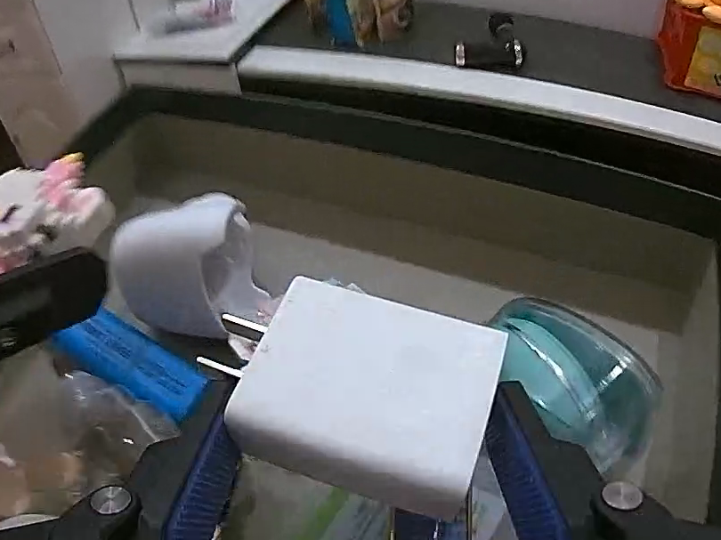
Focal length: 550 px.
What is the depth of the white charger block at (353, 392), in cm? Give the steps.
Actual span ≈ 4.6 cm
Edge pixels: (249, 363), (484, 429)
Span in pixels = √((484 - 249)² + (429 - 363)²) = 244 px
Distance = focal length · actual span / span in pixels = 550 · 4.6 / 244 = 10.4 cm
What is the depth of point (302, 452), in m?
0.10
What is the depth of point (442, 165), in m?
0.21
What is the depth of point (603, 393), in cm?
13.3
